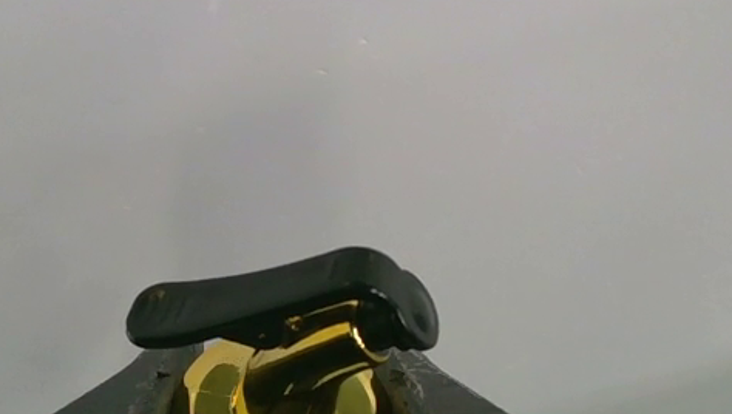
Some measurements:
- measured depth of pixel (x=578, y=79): 13.1 in
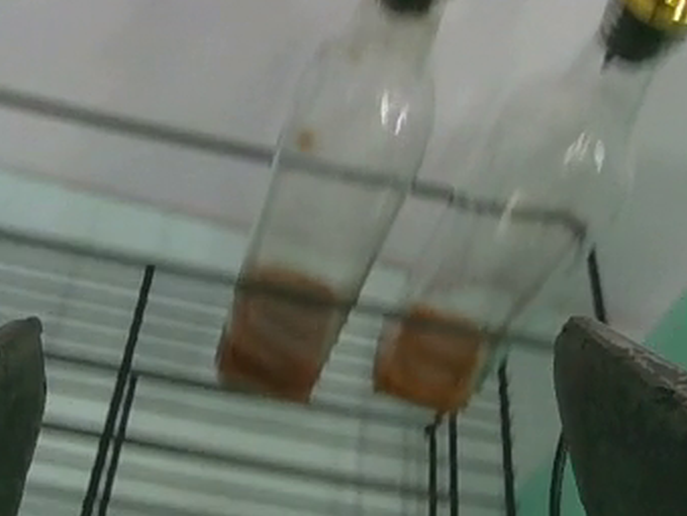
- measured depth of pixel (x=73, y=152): 25.5 in
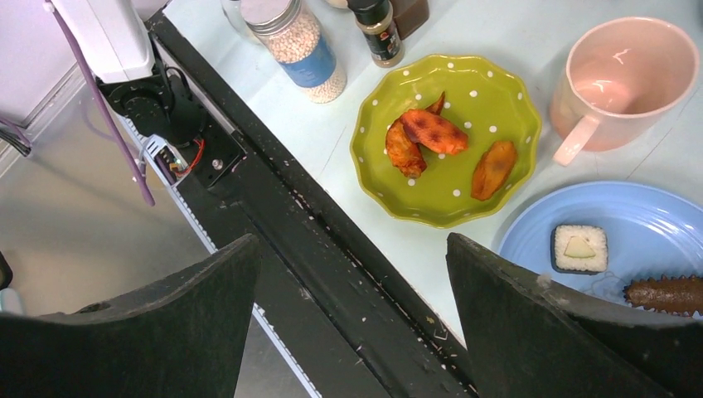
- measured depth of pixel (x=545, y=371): 2.9 in
